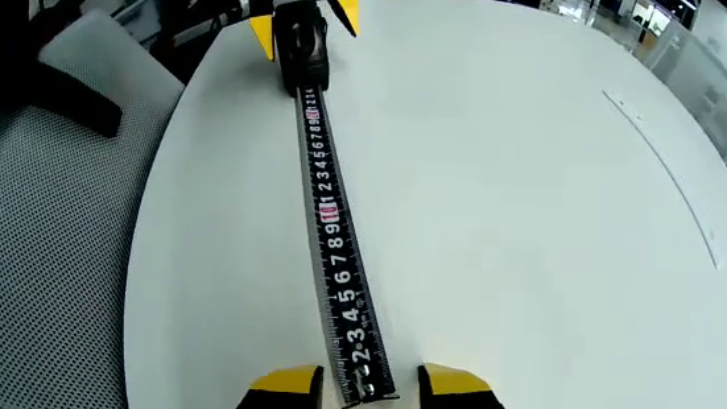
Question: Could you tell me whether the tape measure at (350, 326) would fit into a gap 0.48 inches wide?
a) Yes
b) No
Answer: b) No

